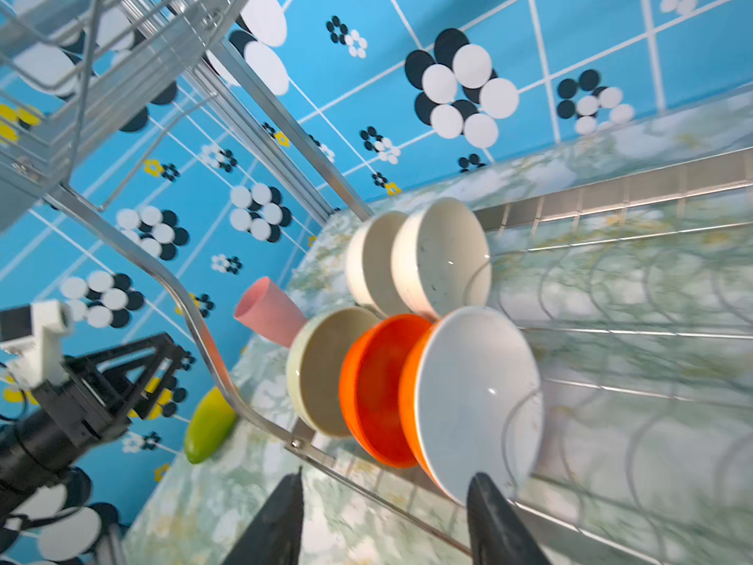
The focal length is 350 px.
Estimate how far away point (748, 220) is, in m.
0.275
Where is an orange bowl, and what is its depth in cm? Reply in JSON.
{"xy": [378, 354], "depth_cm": 26.6}
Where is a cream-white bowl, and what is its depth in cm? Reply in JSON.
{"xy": [371, 247], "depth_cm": 35.1}
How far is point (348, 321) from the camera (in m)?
0.340
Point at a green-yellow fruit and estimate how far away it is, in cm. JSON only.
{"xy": [212, 420], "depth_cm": 55.7}
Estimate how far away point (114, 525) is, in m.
0.645
